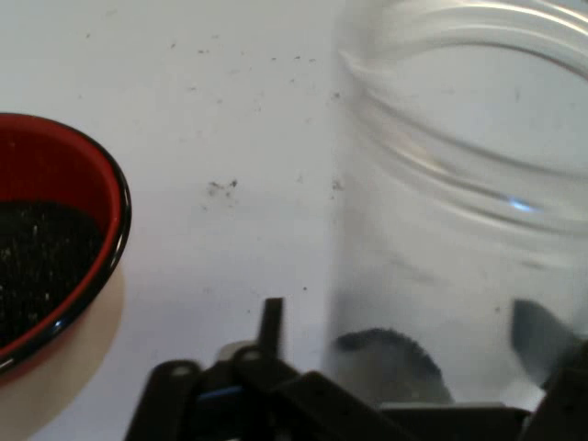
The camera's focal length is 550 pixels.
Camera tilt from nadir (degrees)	42°
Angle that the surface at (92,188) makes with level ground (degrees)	70°
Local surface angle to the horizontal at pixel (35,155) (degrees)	74°
